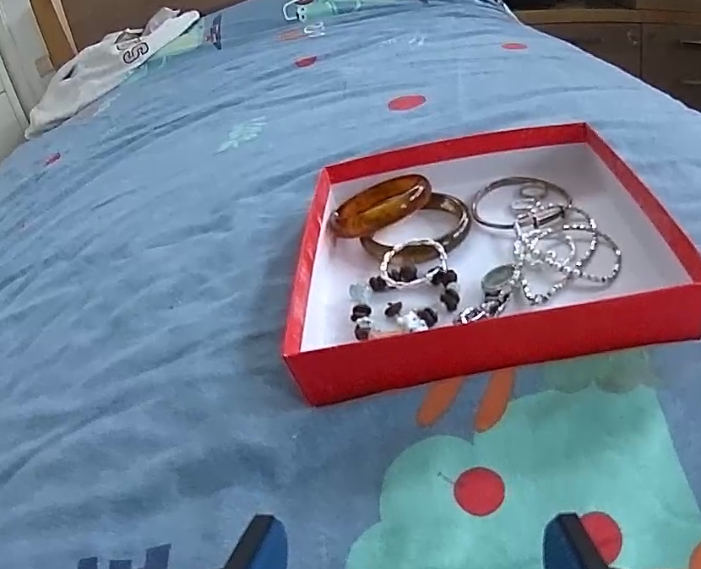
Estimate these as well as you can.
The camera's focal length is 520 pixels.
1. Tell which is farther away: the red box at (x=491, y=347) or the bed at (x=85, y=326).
bed
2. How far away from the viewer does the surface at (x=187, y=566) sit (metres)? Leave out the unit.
0.198
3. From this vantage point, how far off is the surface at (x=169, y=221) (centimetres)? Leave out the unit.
46.4
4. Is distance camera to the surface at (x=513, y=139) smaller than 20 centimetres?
No.
